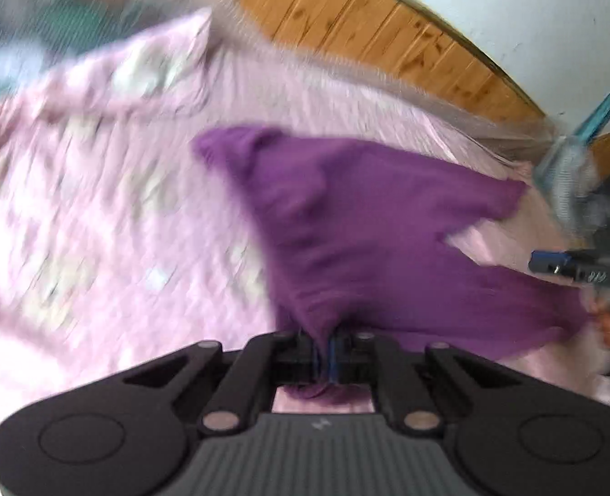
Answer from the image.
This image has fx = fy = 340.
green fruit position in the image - not in the image
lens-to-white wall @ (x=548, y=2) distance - 482 millimeters
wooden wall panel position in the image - (x=366, y=25)
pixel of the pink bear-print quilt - (x=93, y=216)
